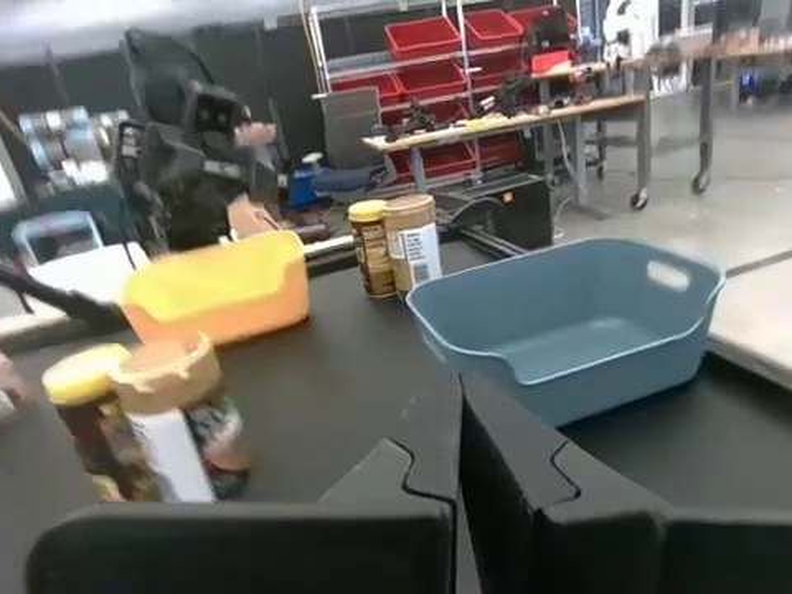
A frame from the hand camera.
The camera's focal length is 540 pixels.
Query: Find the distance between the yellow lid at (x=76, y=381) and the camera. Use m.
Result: 0.312 meters.
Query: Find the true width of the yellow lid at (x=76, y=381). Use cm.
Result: 4.6 centimeters.
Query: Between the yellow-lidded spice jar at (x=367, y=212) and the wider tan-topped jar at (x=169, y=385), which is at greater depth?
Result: The yellow-lidded spice jar.
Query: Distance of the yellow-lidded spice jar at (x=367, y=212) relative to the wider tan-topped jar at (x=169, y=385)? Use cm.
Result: 36.4 centimeters.
